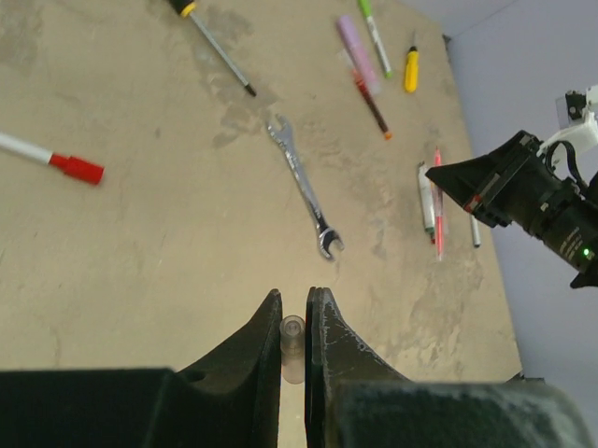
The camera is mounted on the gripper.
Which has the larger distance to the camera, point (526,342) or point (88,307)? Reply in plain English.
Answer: That's point (526,342).
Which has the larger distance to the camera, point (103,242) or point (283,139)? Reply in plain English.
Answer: That's point (283,139).
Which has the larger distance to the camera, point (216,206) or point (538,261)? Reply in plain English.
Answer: That's point (538,261).
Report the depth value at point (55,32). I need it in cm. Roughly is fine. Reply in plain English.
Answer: That's 32 centimetres.
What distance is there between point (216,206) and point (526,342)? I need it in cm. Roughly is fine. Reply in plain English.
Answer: I'd say 69 centimetres.
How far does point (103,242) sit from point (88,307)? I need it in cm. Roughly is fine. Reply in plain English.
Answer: The distance is about 5 centimetres.
